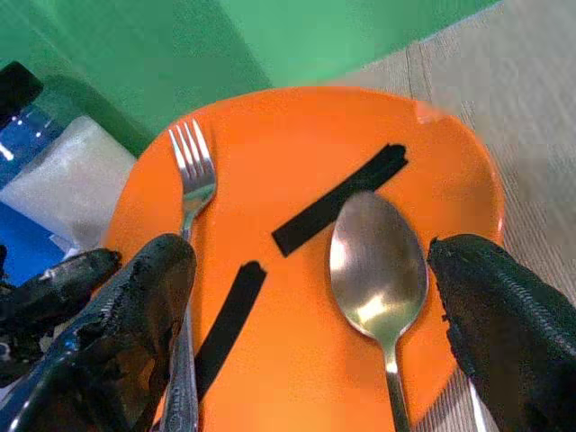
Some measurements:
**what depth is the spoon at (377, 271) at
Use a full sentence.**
The spoon at (377, 271) has a depth from the camera of 0.16 m.

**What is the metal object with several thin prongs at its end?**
It is a fork.

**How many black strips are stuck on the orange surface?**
There are two black strips on the orange surface.

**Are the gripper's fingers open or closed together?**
Open, spread apart.

